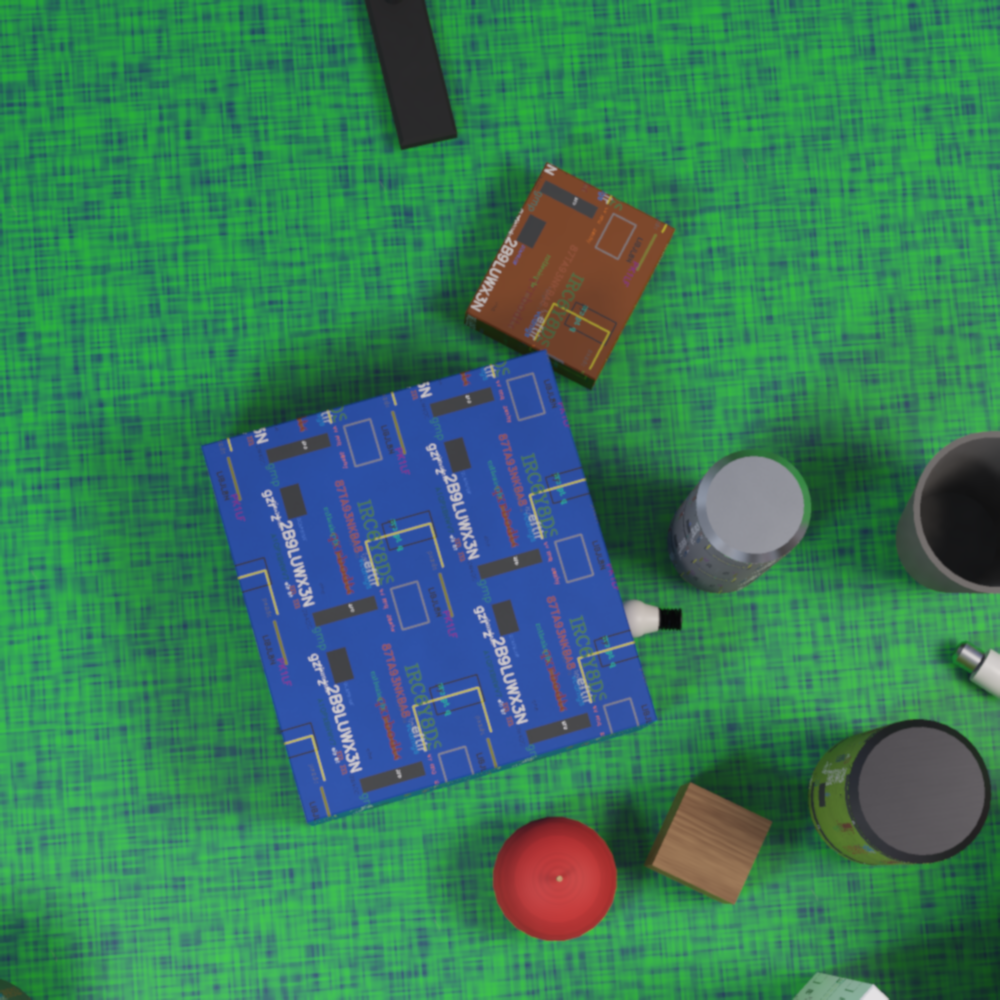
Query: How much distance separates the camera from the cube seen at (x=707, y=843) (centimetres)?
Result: 124 cm.
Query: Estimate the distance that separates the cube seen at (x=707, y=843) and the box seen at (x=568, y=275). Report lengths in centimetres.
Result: 29 cm.
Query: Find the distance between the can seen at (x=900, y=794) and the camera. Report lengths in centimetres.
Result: 117 cm.
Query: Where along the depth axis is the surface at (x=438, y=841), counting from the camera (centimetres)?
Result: 128 cm.
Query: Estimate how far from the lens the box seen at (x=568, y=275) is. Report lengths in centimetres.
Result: 130 cm.
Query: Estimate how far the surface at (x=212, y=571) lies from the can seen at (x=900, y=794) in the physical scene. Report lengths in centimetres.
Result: 36 cm.
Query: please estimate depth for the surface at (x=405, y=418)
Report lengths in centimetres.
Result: 122 cm.
